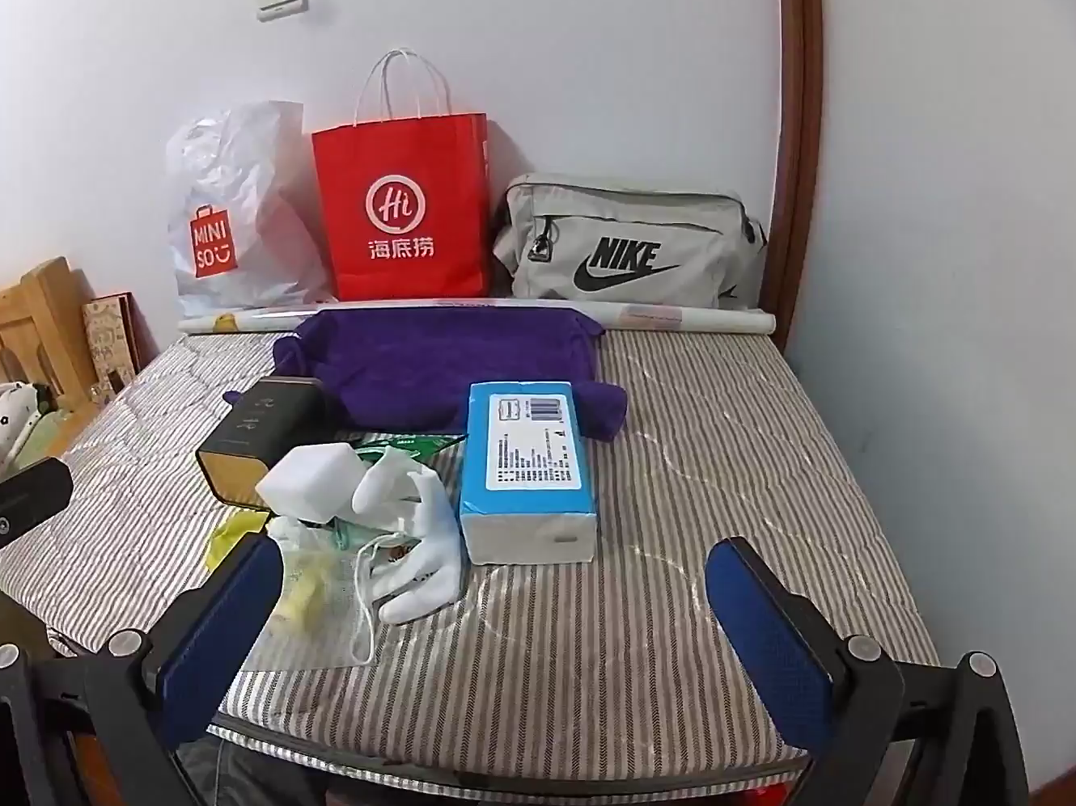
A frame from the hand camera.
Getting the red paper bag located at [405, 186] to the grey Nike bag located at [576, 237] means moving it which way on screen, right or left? right
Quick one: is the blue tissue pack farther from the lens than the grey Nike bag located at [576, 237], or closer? closer
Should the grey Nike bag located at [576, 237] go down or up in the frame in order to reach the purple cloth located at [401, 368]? down
